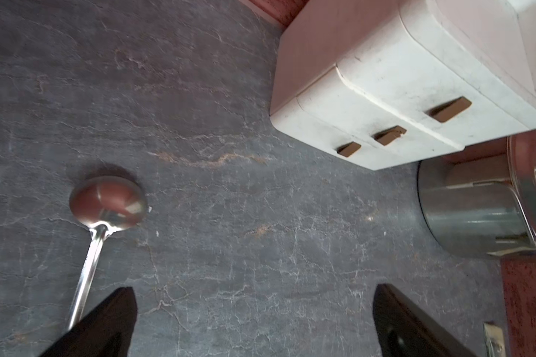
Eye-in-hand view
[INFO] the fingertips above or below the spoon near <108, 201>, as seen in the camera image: below
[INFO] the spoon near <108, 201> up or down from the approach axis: down
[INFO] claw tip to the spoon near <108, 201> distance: 0.22 meters
